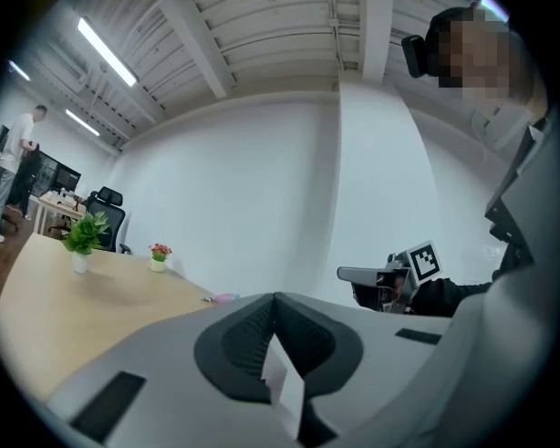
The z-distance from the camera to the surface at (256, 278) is 0.991 metres.
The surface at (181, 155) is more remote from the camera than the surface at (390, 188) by 0.996 metres.
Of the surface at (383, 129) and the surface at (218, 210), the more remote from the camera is the surface at (218, 210).
